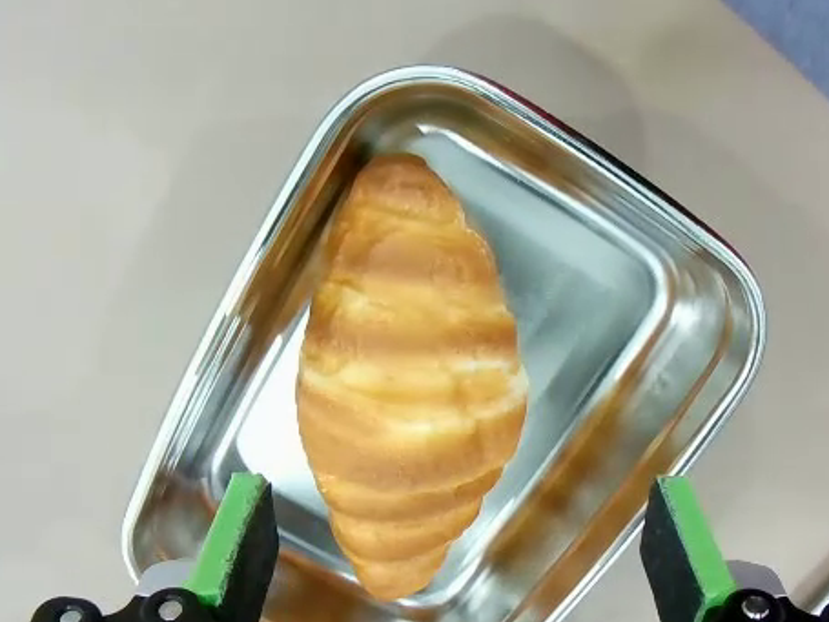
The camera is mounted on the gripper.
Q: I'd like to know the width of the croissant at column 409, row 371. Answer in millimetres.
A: 65
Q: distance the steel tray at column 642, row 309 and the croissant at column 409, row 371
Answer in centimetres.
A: 8.4
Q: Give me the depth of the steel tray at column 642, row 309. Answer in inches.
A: 8.3
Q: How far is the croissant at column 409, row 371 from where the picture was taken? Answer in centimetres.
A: 17.3
